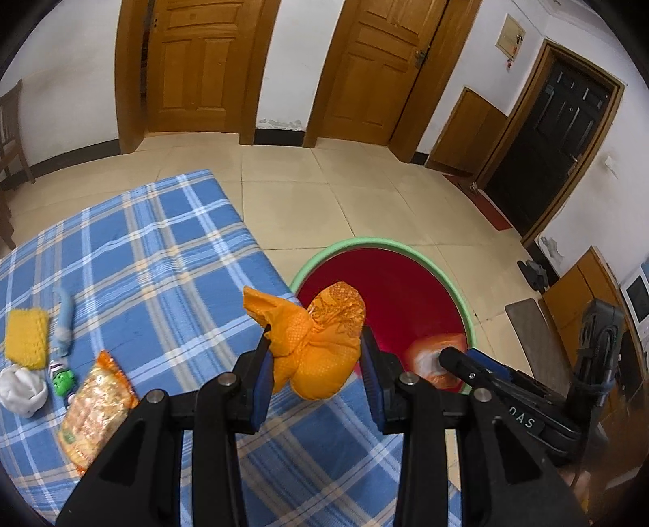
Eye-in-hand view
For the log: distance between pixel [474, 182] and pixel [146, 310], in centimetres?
Between pixel [474, 182] and pixel [146, 310], the distance is 281.8 cm.
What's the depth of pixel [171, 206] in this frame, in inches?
Measured from the camera, pixel [171, 206] is 10.3 in away.
